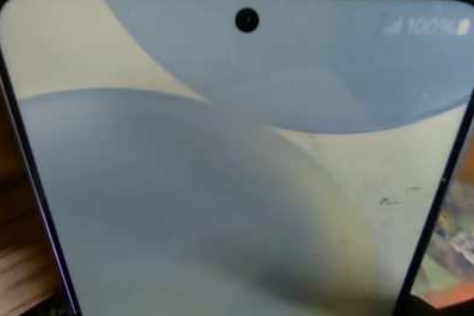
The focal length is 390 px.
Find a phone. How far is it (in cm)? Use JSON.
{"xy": [243, 111], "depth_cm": 6.6}
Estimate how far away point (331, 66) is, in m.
0.062
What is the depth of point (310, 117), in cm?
6.7
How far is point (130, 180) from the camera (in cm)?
7.3
